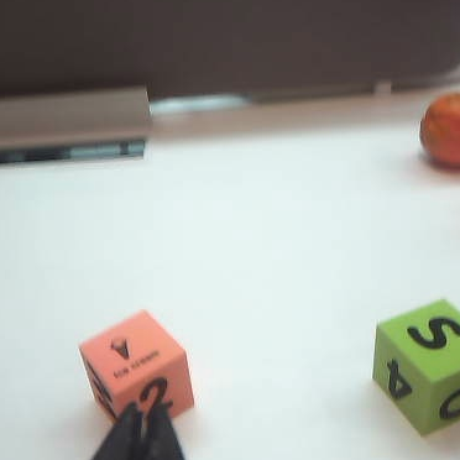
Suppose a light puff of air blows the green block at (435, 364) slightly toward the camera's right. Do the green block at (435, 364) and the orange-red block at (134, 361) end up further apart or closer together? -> further apart
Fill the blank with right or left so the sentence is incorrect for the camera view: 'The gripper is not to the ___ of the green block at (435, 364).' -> left
